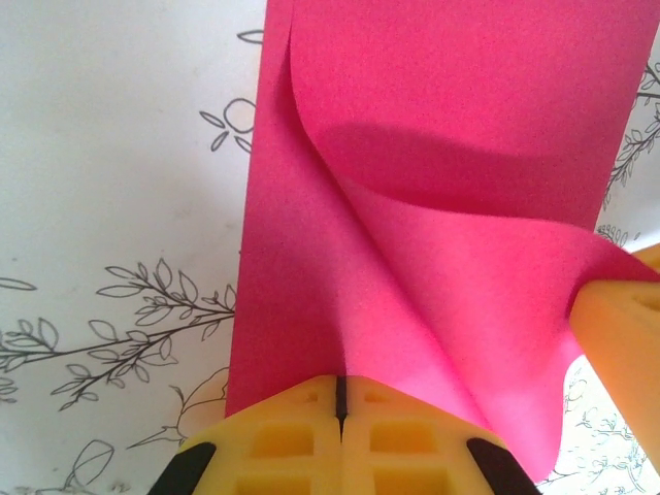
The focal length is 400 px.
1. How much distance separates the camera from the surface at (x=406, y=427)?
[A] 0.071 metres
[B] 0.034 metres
[A] 0.071 metres
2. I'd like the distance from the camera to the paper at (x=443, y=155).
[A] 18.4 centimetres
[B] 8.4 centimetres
[B] 8.4 centimetres
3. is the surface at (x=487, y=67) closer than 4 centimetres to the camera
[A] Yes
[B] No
[B] No
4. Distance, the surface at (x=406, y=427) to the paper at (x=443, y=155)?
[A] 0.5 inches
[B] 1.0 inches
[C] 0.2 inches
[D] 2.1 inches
[D] 2.1 inches
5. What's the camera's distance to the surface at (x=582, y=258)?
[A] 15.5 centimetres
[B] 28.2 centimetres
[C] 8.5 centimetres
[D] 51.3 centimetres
[C] 8.5 centimetres
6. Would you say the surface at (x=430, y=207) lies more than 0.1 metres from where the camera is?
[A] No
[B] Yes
[A] No
